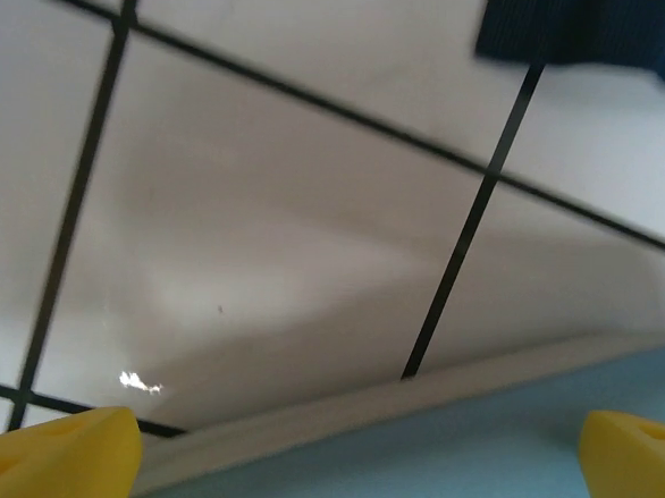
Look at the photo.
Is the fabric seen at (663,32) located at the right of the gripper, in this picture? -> Yep.
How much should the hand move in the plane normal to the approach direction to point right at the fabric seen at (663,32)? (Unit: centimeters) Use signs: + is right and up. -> (7.8, 7.6)
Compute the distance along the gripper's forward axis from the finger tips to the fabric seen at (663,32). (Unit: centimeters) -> 6.2
